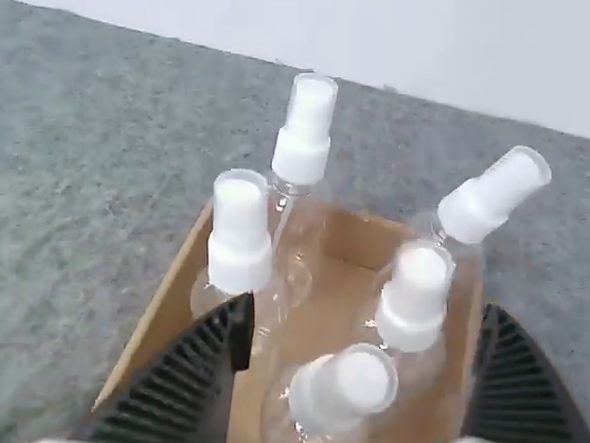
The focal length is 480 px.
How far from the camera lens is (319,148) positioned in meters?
0.25

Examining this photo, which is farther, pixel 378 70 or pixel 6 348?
pixel 378 70

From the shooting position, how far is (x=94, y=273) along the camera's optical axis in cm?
36.0

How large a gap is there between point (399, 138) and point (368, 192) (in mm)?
82

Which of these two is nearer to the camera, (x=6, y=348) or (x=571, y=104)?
(x=6, y=348)

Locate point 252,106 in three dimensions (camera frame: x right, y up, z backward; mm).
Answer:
(-43, 116, -483)

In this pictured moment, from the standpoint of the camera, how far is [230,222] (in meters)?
0.20

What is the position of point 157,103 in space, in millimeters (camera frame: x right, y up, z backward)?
(-135, 116, -471)

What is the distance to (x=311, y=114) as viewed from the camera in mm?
242

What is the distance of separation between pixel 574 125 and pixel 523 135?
0.07m

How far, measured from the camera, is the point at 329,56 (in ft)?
1.71

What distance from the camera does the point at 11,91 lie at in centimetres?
46.6

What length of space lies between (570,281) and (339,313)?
184 mm

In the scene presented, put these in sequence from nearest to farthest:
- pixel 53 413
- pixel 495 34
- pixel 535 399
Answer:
pixel 535 399 → pixel 53 413 → pixel 495 34

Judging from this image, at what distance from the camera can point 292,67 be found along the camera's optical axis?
1.754 ft

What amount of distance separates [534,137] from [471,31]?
121mm

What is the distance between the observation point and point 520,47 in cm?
44.5
